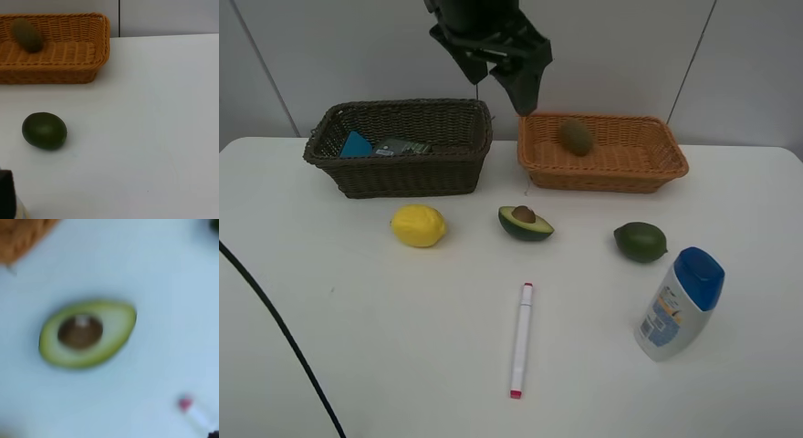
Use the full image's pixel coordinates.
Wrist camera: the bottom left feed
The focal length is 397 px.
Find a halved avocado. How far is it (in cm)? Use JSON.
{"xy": [86, 334], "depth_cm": 33.8}
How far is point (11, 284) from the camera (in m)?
0.39
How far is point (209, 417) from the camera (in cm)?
37.6
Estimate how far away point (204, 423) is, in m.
0.38
